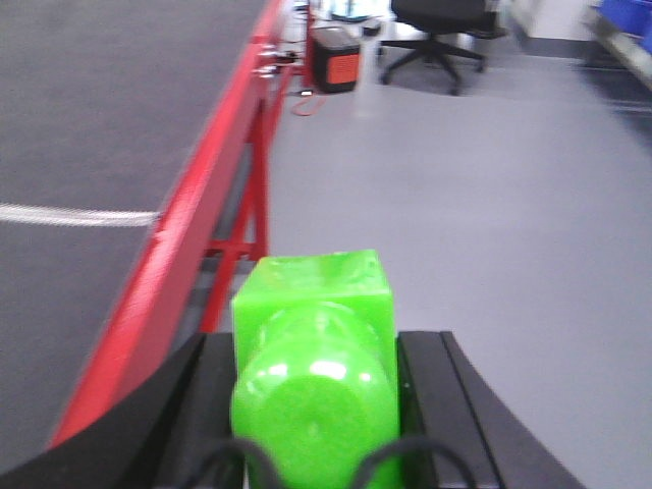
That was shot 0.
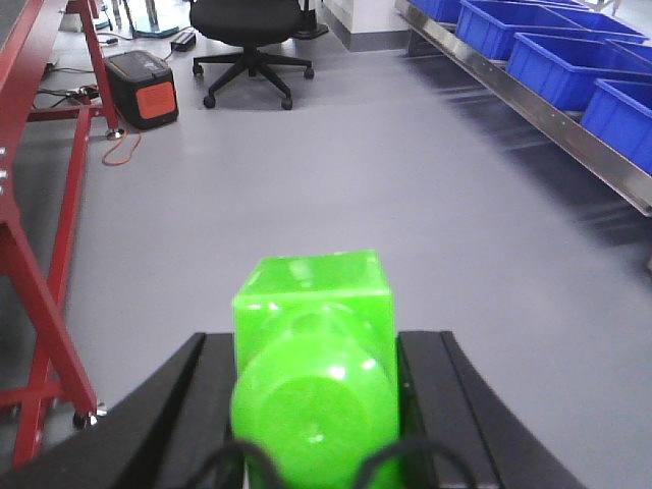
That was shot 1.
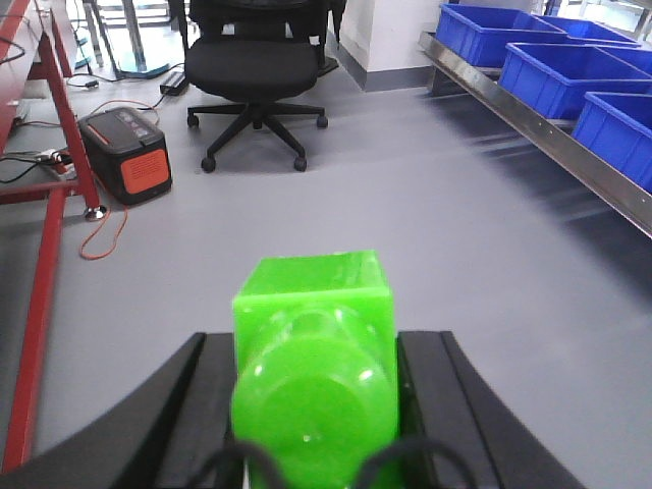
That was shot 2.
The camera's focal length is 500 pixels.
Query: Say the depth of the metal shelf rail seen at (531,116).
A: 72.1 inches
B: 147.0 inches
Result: A
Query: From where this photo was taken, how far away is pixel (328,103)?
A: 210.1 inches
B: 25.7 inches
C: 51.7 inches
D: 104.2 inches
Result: D
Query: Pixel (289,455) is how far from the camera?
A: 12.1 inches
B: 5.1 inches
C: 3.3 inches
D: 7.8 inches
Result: C
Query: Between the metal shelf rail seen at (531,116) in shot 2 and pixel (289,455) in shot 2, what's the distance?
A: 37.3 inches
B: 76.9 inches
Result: B
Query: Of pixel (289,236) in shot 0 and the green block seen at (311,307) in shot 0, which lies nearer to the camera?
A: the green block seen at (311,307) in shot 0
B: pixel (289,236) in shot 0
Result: A
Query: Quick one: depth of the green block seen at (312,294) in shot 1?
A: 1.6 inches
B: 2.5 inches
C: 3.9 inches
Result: C
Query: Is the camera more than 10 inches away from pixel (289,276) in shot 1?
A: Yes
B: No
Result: B
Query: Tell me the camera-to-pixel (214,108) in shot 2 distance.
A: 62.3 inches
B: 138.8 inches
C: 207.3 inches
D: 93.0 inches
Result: D
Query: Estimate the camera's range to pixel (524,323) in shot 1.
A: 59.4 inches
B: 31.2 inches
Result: A
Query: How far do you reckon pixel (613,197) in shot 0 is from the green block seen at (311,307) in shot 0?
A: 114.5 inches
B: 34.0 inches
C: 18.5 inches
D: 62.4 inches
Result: A
